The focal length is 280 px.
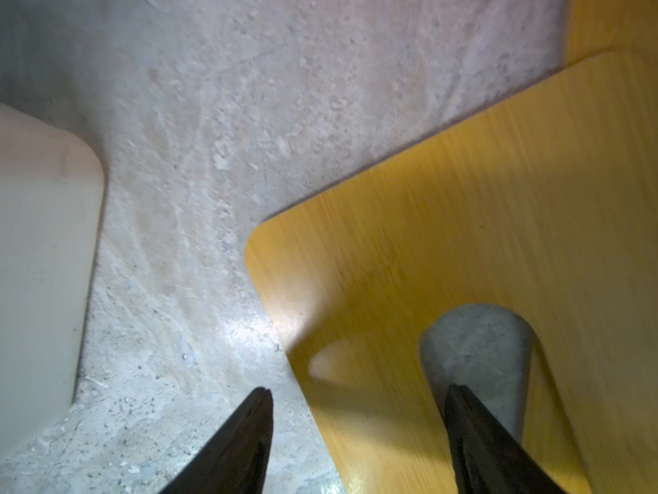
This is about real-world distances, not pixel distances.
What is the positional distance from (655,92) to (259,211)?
120mm

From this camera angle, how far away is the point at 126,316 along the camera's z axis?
12.1 centimetres

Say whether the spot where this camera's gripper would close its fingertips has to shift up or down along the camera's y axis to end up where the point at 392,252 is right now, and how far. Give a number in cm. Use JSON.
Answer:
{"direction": "up", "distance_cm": 4.8}

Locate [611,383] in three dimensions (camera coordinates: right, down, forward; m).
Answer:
(0.094, 0.042, 0.084)

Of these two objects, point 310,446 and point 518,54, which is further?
point 310,446

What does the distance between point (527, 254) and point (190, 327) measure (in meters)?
0.12

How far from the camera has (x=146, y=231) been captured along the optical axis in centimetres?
11.1

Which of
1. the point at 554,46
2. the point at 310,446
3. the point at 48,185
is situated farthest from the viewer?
the point at 310,446

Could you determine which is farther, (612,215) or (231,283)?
(231,283)

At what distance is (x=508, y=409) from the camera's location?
0.09 m

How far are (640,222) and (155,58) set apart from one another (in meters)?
0.16

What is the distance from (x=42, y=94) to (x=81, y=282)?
6.4 centimetres

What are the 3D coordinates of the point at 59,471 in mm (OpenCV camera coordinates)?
(-130, 101, 149)

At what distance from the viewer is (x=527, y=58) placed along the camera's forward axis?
0.238ft

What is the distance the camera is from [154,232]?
0.363ft

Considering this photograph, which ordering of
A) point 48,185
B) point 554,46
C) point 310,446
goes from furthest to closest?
point 310,446
point 48,185
point 554,46

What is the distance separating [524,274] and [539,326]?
0.02 meters

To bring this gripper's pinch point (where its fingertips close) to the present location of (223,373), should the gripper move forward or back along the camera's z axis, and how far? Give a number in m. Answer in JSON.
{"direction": "forward", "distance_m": 0.021}

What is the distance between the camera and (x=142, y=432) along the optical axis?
13.3 centimetres

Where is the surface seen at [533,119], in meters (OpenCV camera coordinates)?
(0.059, -0.034, 0.074)

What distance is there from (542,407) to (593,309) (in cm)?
3.5

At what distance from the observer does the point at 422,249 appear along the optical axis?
8.8 cm

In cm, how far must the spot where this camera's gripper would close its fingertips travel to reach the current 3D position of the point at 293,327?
3.2

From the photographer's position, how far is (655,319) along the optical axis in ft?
0.25

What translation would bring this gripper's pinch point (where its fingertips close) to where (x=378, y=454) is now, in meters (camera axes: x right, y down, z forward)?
(0.009, 0.025, 0.010)

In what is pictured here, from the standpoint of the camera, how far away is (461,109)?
0.08 metres
